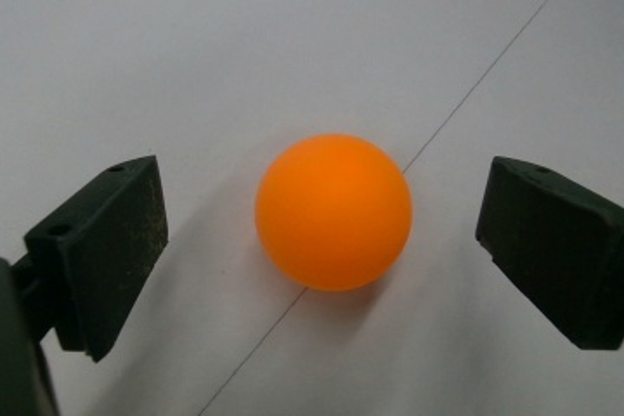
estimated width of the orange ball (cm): 3.7
